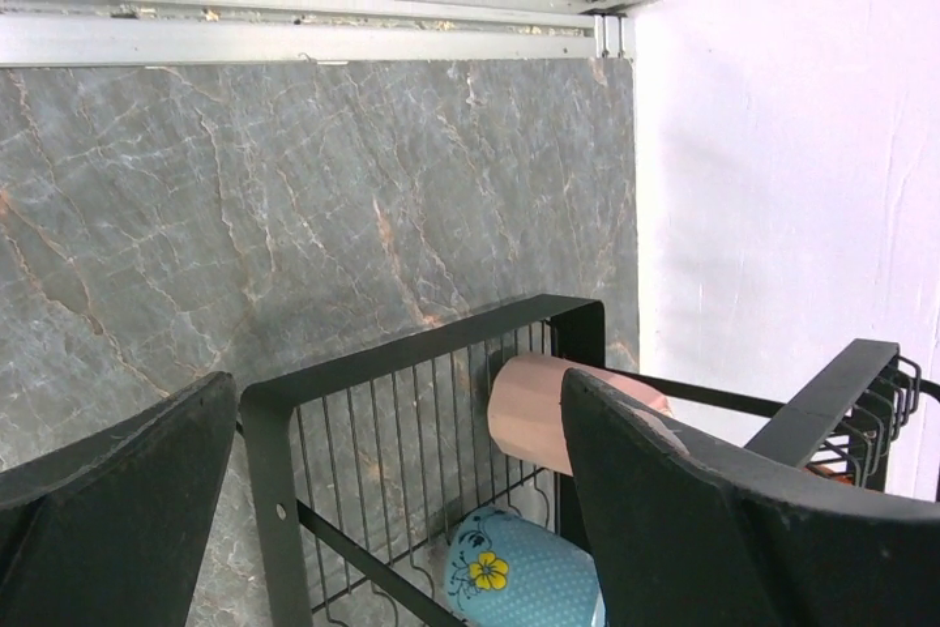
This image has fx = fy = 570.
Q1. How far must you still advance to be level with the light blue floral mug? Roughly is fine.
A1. approx. 27 millimetres

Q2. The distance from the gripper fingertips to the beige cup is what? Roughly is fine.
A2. approx. 272 millimetres

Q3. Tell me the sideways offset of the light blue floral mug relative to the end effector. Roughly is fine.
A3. 82 millimetres right

